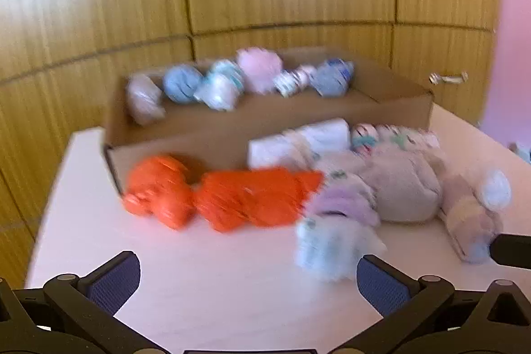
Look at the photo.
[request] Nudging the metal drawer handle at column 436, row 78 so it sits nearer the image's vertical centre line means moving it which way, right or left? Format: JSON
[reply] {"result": "left"}
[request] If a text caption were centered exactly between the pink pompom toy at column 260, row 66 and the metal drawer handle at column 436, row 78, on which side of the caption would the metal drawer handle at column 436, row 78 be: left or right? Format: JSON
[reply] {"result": "right"}
